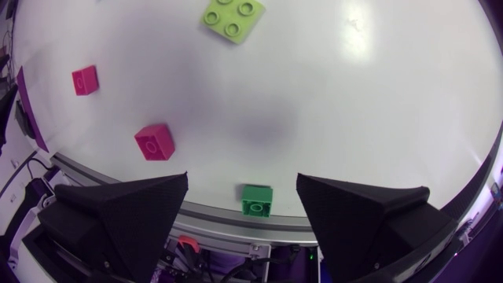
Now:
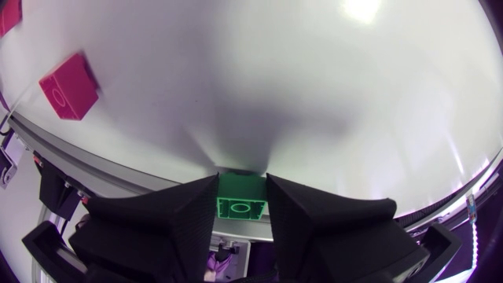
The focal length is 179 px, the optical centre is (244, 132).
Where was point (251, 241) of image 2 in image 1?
[271, 245]
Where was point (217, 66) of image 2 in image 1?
[242, 134]
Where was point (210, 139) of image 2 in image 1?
[241, 171]
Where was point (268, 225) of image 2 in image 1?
[283, 231]
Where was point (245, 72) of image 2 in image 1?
[254, 135]
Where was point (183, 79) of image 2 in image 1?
[227, 140]
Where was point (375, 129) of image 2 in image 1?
[329, 152]
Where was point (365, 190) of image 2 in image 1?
hidden
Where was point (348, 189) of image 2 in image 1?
hidden
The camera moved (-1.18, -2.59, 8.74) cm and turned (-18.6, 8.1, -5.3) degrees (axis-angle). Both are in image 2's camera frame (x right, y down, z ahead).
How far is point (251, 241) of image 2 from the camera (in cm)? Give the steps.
Same point in image 1: (271, 245)
Lens distortion: too large to triangulate
Estimated depth ~ 14.5 cm
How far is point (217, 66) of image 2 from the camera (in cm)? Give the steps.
Same point in image 1: (242, 134)
Lens distortion: small
Without the rotation = (242, 134) rotated by (18.6, -8.1, 5.3) degrees = (218, 72)
Parallax in y = 72 - 66 = 6 px, too small to triangulate
Estimated depth ~ 6.6 cm
